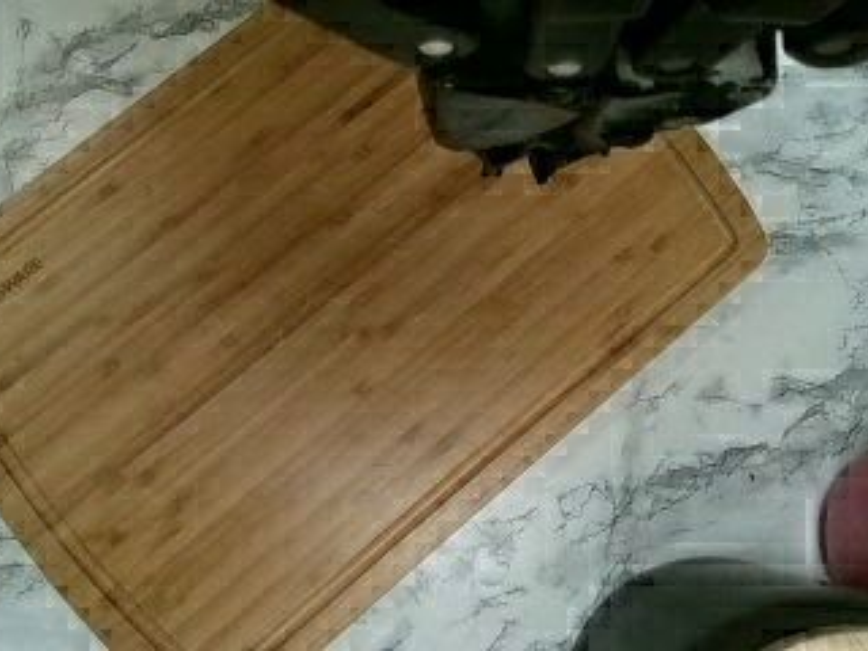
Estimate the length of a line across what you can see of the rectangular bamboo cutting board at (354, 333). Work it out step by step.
Actual span: about 29.4 cm
Edge pixels: (157, 91), (490, 501)
Apparent span = sqrt((490 - 157)^2 + (501 - 91)^2) = 528 px
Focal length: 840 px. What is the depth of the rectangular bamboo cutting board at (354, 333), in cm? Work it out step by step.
Depth = focal length * actual span / apparent span = 840 * 29.4 / 528 = 46.8 cm
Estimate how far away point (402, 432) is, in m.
0.443
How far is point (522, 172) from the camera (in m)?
0.466
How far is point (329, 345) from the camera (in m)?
0.450
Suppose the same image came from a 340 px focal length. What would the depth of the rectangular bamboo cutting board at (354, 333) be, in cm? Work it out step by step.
Depth = focal length * actual span / apparent span = 340 * 29.4 / 528 = 18.9 cm
